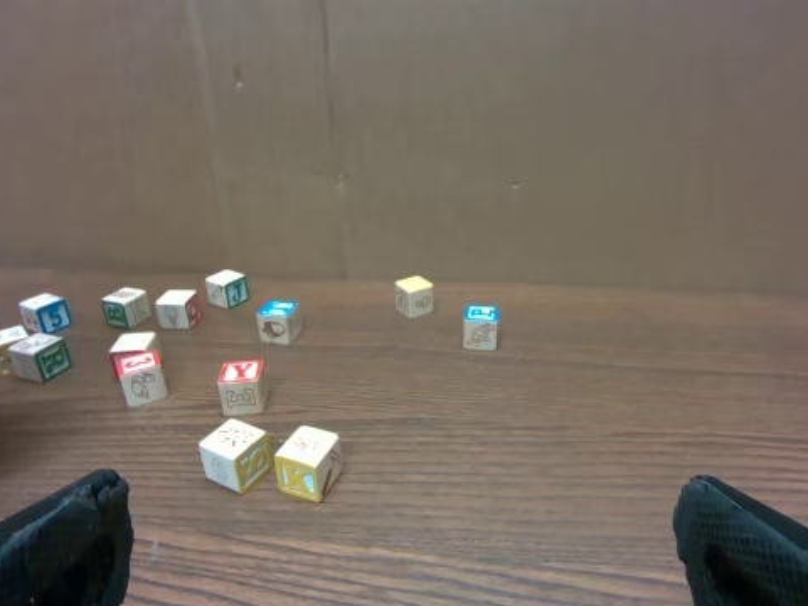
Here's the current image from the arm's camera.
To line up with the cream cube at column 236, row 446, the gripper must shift left.
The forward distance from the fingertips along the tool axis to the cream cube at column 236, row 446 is 195 mm.
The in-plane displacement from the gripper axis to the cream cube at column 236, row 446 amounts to 112 mm left and 150 mm down.
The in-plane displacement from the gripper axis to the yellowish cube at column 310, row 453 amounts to 65 mm left and 149 mm down.
